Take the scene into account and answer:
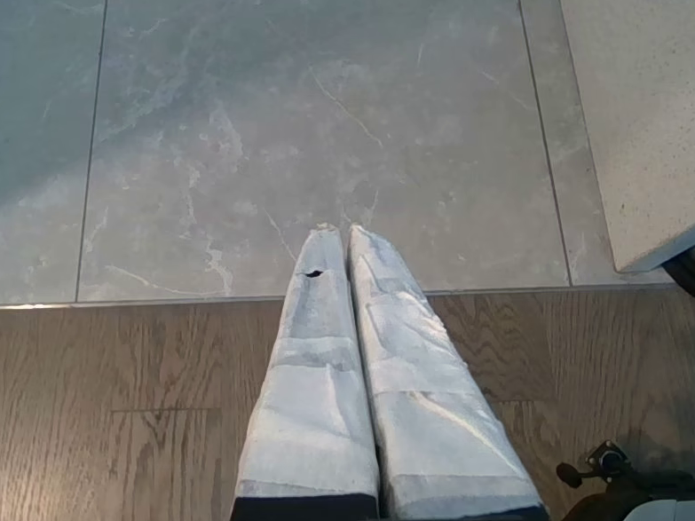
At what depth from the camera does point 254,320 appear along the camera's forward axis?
0.69 metres

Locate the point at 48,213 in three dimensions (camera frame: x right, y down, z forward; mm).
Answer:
(-390, -61, 715)

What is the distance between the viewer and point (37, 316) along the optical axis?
0.67 meters

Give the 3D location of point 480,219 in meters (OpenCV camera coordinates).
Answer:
(0.167, -0.051, 0.757)

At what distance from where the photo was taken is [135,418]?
2.096 ft

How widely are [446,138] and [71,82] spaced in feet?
1.74

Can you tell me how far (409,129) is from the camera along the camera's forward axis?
796 mm

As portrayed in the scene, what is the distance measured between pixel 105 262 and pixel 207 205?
0.15 m

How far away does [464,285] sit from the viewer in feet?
2.38

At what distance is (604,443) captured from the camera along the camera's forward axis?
2.202 ft

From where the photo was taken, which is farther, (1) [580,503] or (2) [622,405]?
(2) [622,405]

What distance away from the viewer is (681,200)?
618 millimetres

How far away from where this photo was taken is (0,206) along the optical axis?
714 mm

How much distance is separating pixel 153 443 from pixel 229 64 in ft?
1.72

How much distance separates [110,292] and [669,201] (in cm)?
63.9

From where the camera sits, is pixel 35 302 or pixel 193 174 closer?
pixel 35 302

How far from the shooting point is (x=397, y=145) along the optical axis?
78.6cm

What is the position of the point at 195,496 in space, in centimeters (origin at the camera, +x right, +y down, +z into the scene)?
(-16.9, 26.2, 61.7)

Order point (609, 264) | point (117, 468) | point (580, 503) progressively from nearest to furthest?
1. point (580, 503)
2. point (117, 468)
3. point (609, 264)

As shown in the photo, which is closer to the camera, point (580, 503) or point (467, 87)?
point (580, 503)

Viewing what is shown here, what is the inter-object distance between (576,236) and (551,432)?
248 mm

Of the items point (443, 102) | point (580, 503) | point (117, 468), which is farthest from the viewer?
point (443, 102)

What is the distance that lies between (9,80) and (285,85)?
39.4 cm
